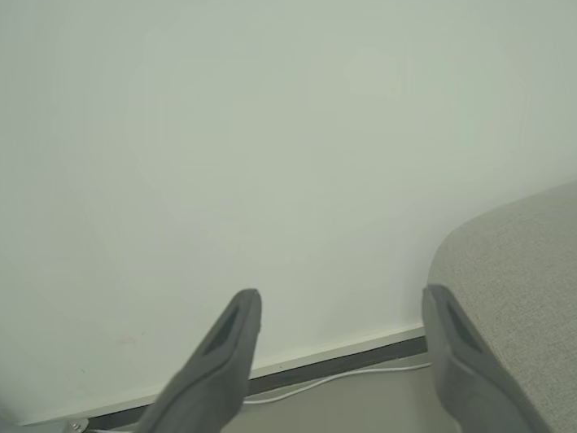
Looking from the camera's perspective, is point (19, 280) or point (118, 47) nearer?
point (118, 47)

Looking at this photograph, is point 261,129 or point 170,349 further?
point 170,349

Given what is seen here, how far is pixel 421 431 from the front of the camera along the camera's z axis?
0.600 m

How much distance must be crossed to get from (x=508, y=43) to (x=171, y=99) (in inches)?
17.94

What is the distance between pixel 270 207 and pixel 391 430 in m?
0.425

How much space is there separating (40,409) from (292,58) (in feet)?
3.015

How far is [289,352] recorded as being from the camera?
2.563 feet

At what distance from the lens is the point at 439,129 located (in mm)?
572

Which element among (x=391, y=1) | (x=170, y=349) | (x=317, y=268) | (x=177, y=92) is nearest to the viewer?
(x=391, y=1)

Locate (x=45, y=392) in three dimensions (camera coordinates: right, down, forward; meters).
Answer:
(-0.522, 0.381, 0.879)

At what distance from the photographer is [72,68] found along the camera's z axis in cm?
58.7

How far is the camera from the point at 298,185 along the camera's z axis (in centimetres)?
63.0

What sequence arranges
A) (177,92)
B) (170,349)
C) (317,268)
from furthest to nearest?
(170,349) → (317,268) → (177,92)

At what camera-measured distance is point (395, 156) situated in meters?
0.595

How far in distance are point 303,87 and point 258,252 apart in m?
0.274

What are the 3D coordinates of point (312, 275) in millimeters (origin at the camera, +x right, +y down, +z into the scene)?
(43, 104, 699)

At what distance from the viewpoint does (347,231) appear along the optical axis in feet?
2.151

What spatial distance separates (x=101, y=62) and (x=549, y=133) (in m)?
0.630

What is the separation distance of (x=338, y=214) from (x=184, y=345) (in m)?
0.411

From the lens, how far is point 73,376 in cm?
84.8

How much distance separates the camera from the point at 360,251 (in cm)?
67.1

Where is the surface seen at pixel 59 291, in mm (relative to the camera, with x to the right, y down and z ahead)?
(-409, 137, 753)
